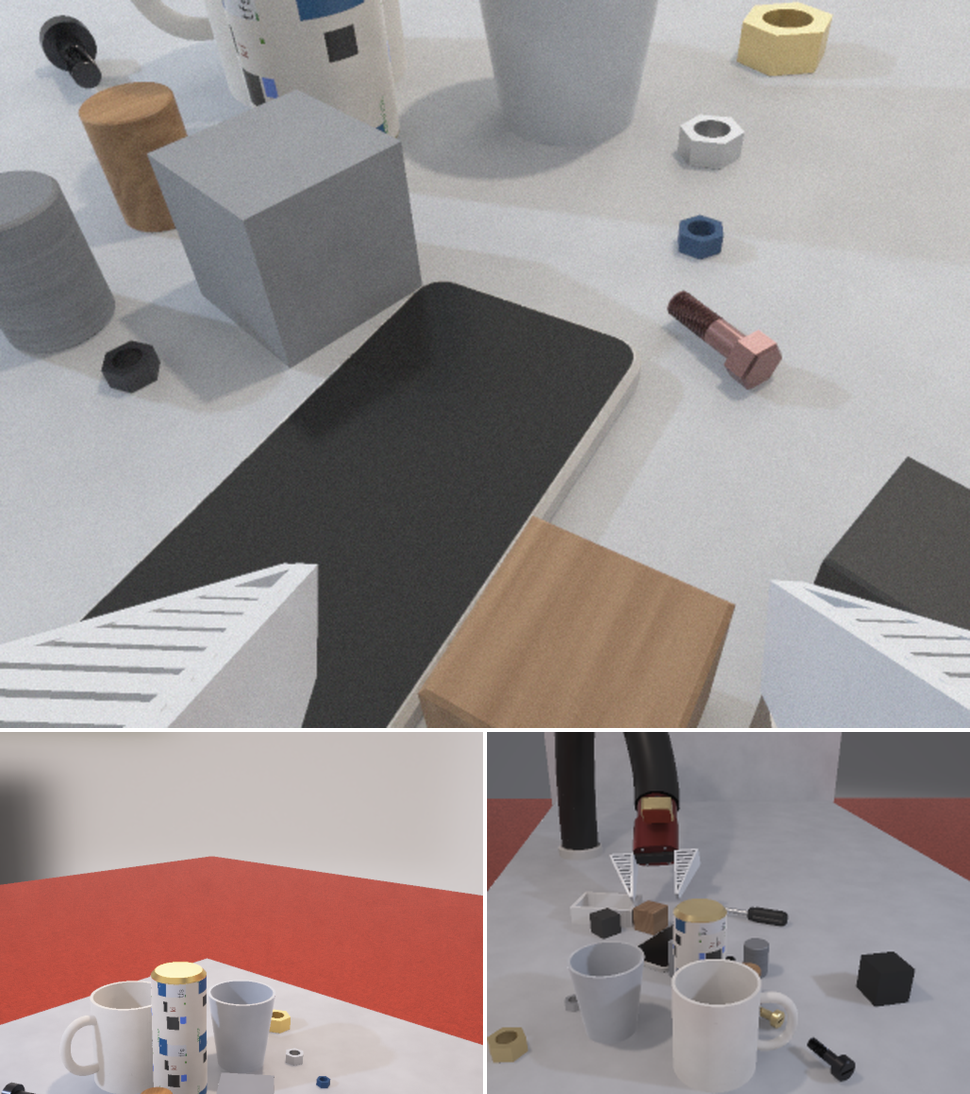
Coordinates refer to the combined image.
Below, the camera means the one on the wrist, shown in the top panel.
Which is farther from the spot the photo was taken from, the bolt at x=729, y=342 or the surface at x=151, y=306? The surface at x=151, y=306.
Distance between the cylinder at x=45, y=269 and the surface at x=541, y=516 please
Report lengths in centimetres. 15 centimetres.
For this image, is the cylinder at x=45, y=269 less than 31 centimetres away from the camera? Yes.
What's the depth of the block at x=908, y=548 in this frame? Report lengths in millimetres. 137 millimetres.
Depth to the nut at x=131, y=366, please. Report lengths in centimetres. 23 centimetres.
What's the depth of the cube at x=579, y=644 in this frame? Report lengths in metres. 0.12 metres.
